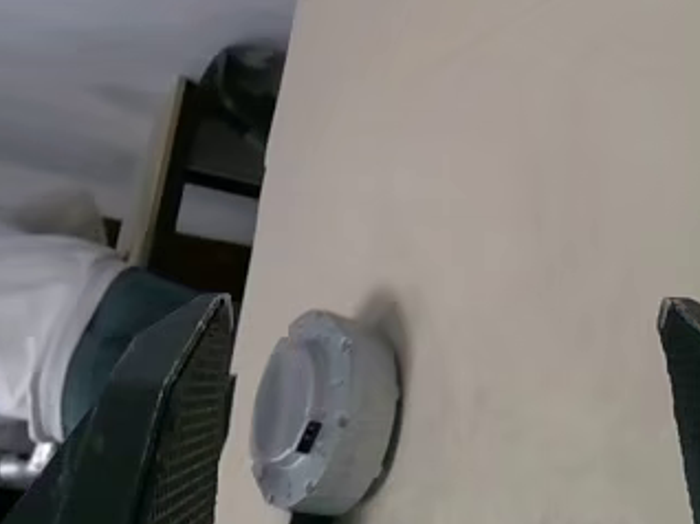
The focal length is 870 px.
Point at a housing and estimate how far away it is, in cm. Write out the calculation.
Pixel: (318, 415)
Endpoints: (303, 514), (351, 319)
Apparent size = √((351 - 303)² + (514 - 319)²) = 201 px
True size ≈ 8.6 cm
Distance = focal length × true size / apparent size = 870 × 8.6 / 201 = 37.2 cm
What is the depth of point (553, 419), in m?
0.259
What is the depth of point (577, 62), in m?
0.296
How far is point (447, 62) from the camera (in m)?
0.410
